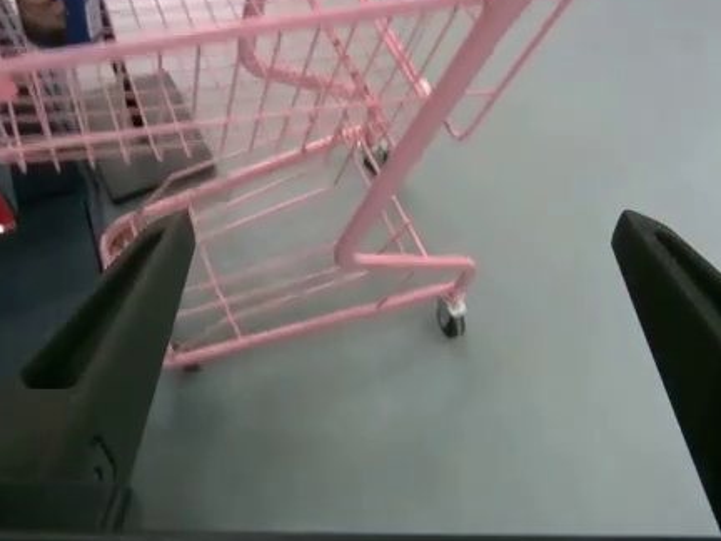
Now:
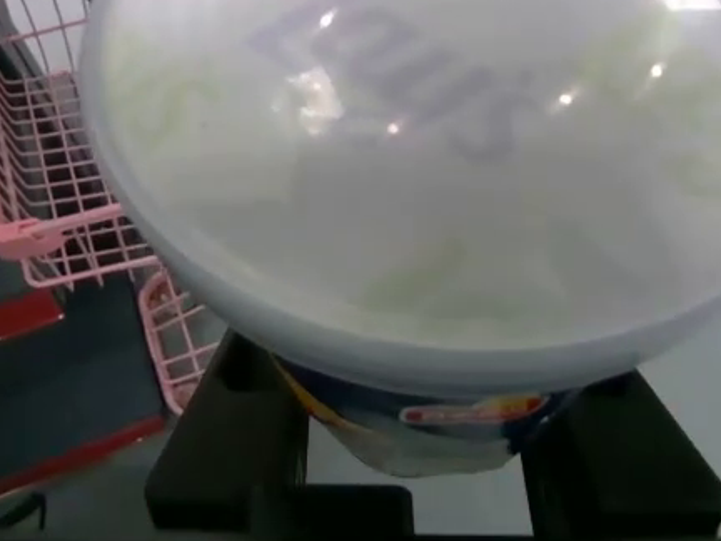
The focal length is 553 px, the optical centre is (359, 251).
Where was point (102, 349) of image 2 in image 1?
[58, 293]
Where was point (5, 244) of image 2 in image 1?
out of view
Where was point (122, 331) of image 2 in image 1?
[80, 275]
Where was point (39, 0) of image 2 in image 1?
out of view
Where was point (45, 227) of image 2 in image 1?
out of view
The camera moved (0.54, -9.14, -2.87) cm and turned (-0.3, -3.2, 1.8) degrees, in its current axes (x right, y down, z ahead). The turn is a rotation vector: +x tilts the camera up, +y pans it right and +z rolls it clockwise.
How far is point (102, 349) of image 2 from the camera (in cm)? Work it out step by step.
Same point in image 1: (58, 293)
Lens distortion: small
Corrected for the turn = (58, 293) rotated by (0.3, 3.2, -1.8) degrees = (98, 298)
Parallax in y = 298 - 349 = -51 px
Pixels from centre = 298 - 251 = 47 px
Depth = (focal length · move down - pixels from centre · move ahead) / parallax = (553 · (-9.14) - 47 · (-2.87)) / (-51) = (-5054.42 - (-134.89)) / (-51) = -4919.53 / (-51) = 96.5 cm
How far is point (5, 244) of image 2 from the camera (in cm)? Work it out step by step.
Same point in image 1: out of view, so can't triangulate
Estimated depth ≈ 37.4 cm
